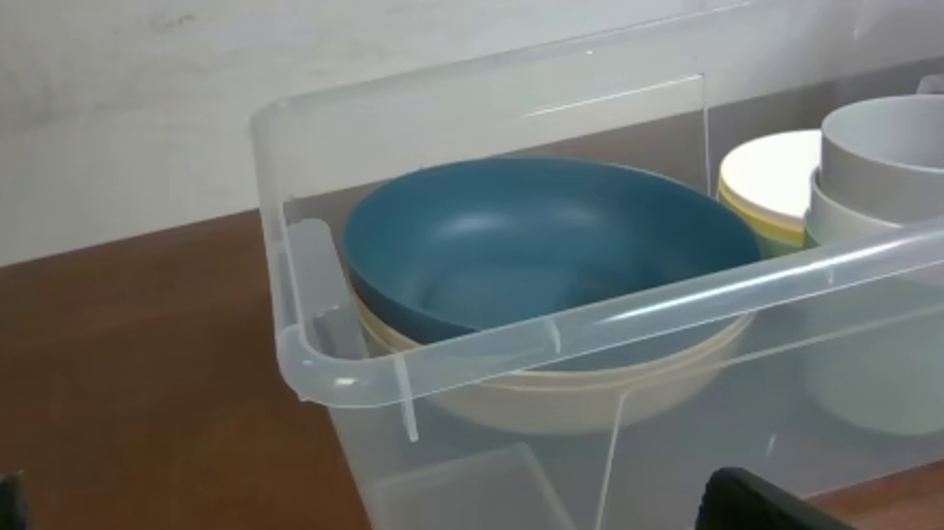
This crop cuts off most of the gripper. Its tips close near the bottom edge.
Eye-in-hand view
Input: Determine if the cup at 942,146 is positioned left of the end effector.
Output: no
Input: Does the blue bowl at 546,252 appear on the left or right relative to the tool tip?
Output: right
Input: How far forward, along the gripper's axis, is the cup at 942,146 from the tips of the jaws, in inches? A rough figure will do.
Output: ~8 in
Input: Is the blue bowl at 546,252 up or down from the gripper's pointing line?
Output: down
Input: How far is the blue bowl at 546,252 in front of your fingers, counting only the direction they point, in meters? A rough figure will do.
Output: ~0.31 m
